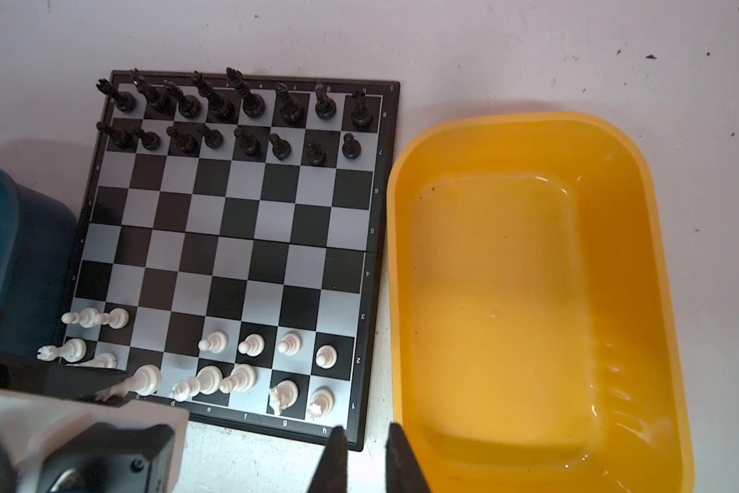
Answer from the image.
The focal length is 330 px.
Side offset from my fingertips to the black-framed chequered board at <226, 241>?
=> 113 mm to the left.
How far is the yellow tray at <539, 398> laterally from where the fingertips are?
=> 138 mm to the right.
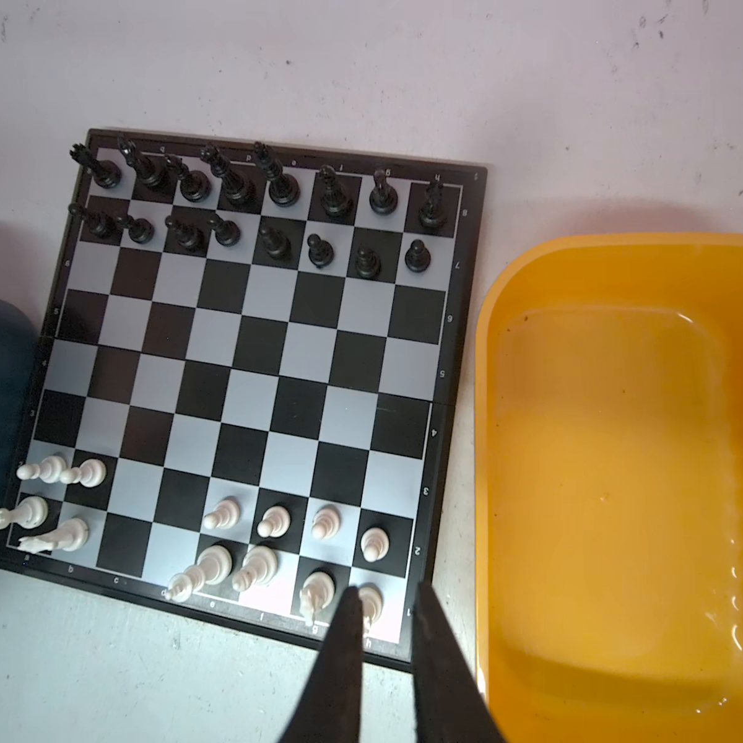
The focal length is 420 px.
Side offset from my fingertips to the yellow tray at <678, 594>?
=> 170 mm to the right.
How far is the black-framed chequered board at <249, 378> laterally from where the fingertips are?
=> 80 mm to the left.
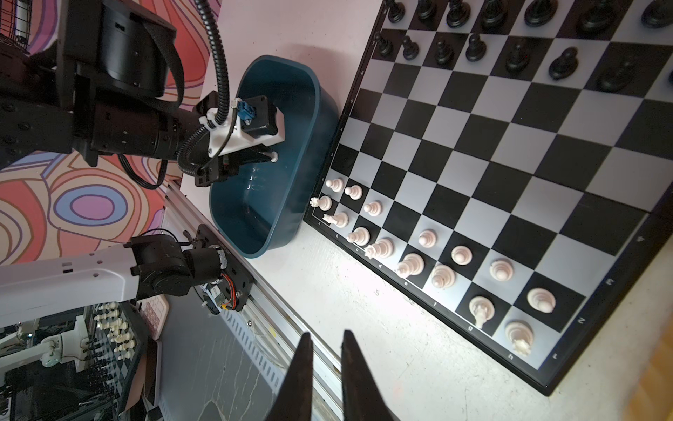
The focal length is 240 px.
Side offset from my fingertips to the black-framed chequered board at <527, 164>?
=> 169 mm to the right.
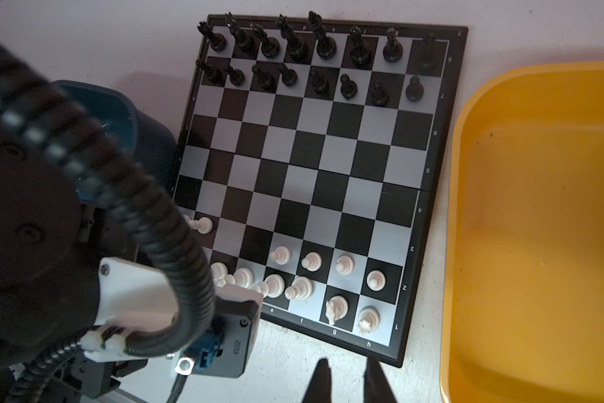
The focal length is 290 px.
Side offset from my fingertips to the yellow tray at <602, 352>?
=> 200 mm to the right.
